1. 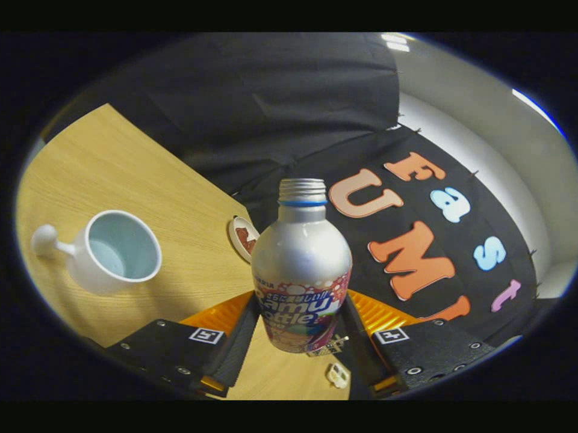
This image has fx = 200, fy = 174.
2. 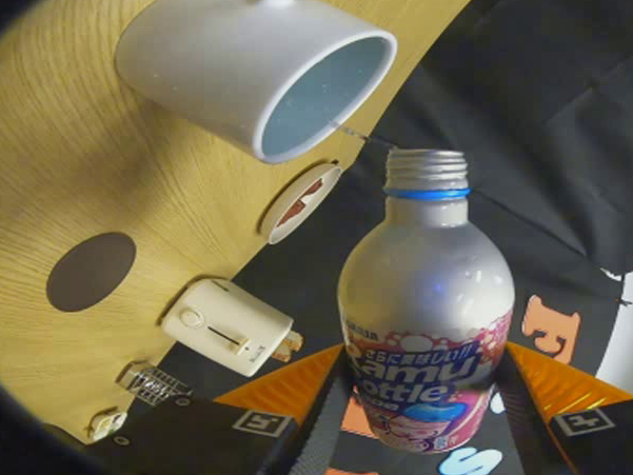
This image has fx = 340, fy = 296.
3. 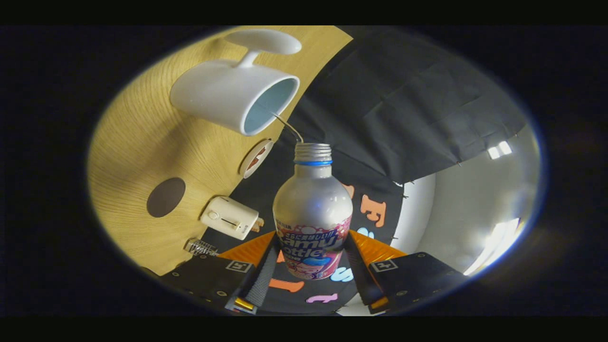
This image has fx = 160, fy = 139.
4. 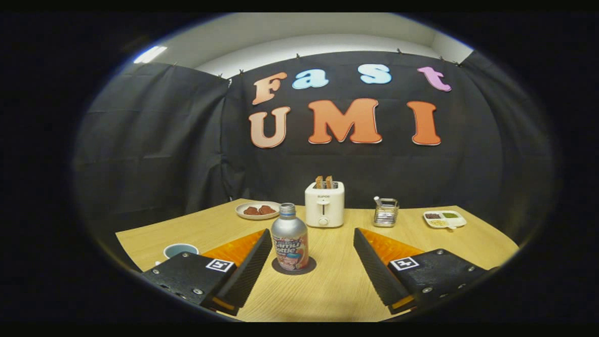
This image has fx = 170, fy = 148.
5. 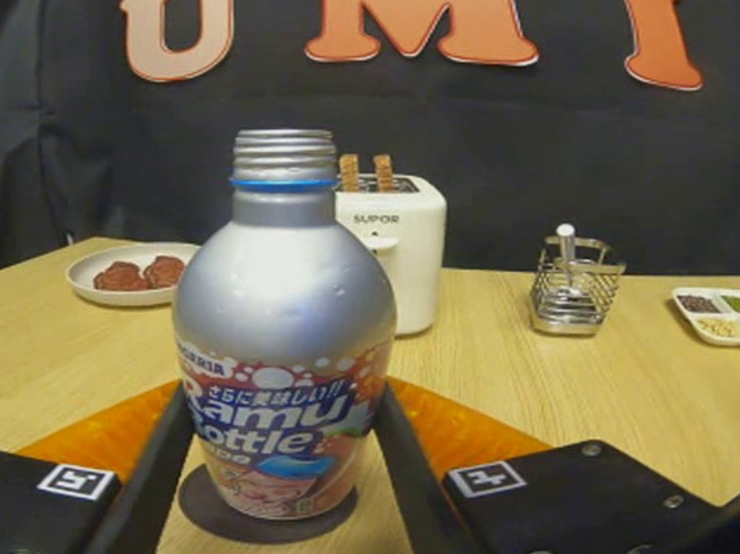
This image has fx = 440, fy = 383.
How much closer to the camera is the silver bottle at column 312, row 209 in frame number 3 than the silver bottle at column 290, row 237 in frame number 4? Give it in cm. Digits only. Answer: 15.6
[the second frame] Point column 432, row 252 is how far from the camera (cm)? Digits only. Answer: 9.8
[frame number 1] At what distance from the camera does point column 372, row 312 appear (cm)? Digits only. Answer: 9.7
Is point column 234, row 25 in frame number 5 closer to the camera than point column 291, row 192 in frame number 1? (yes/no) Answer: no
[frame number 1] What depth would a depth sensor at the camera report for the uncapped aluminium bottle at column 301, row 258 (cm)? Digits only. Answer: 9.7
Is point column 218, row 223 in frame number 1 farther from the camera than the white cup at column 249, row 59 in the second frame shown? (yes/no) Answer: yes
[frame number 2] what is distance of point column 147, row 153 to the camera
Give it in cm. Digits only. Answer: 19.1
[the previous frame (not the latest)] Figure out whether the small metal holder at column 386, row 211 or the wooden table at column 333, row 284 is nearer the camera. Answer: wooden table
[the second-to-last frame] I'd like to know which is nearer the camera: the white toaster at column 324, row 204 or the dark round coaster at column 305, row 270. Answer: dark round coaster
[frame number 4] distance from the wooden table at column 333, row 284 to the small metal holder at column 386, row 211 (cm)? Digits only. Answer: 33.0
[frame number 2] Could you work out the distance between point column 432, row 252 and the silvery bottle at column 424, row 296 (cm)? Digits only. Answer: 1.5
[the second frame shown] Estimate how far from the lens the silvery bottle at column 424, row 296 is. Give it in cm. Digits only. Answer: 9.5
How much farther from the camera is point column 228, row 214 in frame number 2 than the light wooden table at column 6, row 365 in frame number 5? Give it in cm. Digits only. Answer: 13.7
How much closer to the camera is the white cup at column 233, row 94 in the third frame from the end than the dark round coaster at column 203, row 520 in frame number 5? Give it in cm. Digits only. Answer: 9.3
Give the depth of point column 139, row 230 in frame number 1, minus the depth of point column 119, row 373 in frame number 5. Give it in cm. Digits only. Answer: -16.7
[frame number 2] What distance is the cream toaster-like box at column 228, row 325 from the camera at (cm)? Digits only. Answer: 44.7
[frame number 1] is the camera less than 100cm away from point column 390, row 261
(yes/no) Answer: yes
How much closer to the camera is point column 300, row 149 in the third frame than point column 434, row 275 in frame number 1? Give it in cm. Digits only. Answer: 46.3
